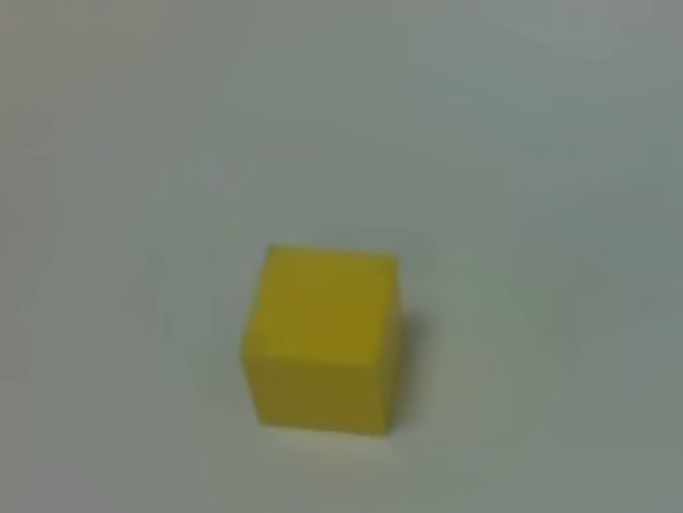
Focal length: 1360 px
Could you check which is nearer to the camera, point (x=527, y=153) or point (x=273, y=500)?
point (x=273, y=500)
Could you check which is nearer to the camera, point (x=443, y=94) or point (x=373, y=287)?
point (x=373, y=287)
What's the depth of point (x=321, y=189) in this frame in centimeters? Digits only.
44.5
